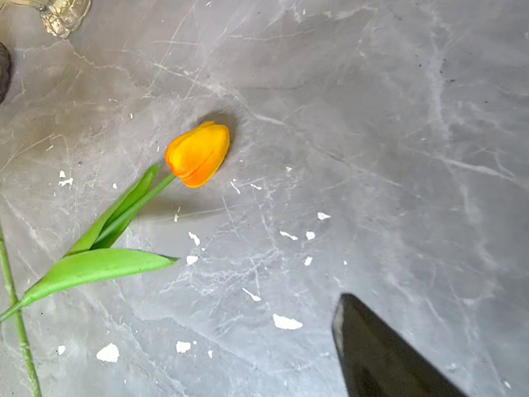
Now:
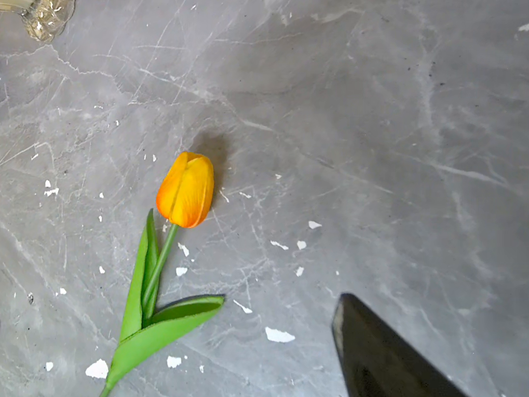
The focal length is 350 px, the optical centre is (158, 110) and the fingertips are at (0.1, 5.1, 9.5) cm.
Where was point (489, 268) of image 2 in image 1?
[495, 260]
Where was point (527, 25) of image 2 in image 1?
out of view
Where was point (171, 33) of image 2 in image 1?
[185, 29]
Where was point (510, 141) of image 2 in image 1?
[518, 137]
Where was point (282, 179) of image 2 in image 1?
[292, 172]
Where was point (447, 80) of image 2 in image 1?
[457, 77]
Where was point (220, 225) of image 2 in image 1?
[230, 216]
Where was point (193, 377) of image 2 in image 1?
[202, 362]
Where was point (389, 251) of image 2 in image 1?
[396, 242]
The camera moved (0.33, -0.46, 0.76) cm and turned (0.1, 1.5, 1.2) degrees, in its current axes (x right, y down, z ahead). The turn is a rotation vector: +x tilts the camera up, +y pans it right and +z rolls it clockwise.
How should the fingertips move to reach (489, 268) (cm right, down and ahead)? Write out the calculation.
In image 1: (495, 260)
Lens distortion: small
Corrected for the turn = (495, 260) rotated by (-0.1, -1.5, -1.2) degrees = (481, 250)
Parallax in y = 250 - 268 = -18 px
Pixels from centre = 250 - 110 = 140 px
Depth = (focal length * move down - pixels from centre * move ahead) / parallax = (350 * (-0.46) - 140 * 0.76) / (-18) = (-161 - 106.4) / (-18) = -267.4 / (-18) = 14.9 cm
Right of the camera ≈ 14.1 cm
Down from the camera ≈ 6.2 cm
Offset = (right, down, depth) - fingertips = (14.1, 6.2, 14.9) - (0.1, 5.1, 9.5) = (14.0, 1.1, 5.4) cm
Between the fingers? no
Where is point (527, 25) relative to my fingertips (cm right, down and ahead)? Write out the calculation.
In image 1: out of view, so can't triangulate
Depth ≈ 15.9 cm
Right of the camera ≈ 16.7 cm
Down from the camera ≈ -3.6 cm
Offset = (right, down, depth) - fingertips = (16.7, -3.6, 15.9) - (0.1, 5.1, 9.5) = (16.6, -8.7, 6.4) cm
Between the fingers? no
